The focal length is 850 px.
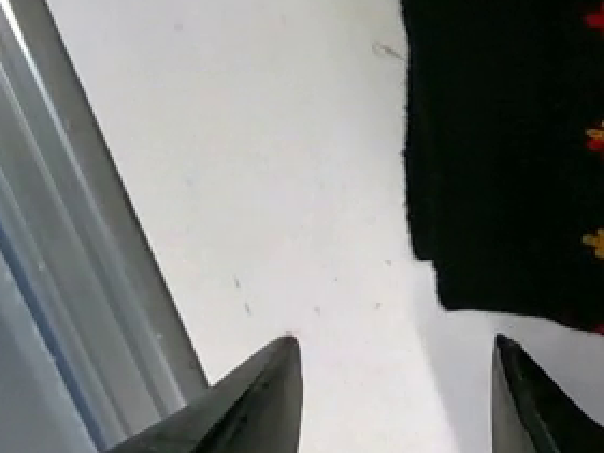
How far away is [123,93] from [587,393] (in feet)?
0.471

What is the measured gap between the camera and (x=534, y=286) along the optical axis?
15.1 cm

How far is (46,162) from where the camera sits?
27.3 centimetres

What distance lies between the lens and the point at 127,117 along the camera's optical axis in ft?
0.784

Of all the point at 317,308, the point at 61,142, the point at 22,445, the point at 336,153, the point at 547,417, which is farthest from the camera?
the point at 22,445

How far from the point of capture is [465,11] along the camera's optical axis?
13.9 centimetres

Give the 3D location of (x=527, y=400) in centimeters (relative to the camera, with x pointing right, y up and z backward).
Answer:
(3.0, -2.3, -10.9)

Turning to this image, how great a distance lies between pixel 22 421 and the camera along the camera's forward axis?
37.6 centimetres

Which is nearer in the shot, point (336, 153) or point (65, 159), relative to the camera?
point (336, 153)

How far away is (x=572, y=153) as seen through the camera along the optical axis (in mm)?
136

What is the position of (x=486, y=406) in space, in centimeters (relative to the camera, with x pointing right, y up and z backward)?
(4.2, -4.1, -18.7)

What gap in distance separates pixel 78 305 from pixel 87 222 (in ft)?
0.127

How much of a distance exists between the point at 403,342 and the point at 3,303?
0.634ft

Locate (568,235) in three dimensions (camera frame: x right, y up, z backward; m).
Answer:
(0.046, -0.001, -0.143)

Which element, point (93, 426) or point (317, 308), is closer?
point (317, 308)

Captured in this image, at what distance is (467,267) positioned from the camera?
15.8cm

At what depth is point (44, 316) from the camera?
317 millimetres

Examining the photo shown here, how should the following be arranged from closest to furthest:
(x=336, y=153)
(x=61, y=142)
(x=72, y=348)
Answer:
1. (x=336, y=153)
2. (x=61, y=142)
3. (x=72, y=348)

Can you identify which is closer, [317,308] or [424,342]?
[424,342]

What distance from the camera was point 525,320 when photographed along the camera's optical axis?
17.0 centimetres

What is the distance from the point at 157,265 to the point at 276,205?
65 mm

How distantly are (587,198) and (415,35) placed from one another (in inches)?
1.61

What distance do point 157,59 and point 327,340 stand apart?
0.083m
